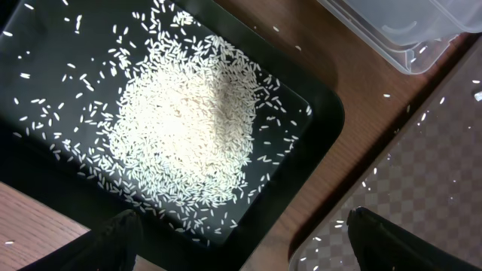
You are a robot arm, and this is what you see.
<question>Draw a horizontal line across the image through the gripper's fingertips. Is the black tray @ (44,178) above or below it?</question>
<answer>Above.</answer>
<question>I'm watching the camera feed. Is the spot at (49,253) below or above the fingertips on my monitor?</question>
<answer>Below.</answer>
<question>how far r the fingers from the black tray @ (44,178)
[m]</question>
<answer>0.186 m.</answer>
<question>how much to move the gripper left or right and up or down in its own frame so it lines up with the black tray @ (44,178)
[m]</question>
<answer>Left: 0.159 m / down: 0.043 m.</answer>
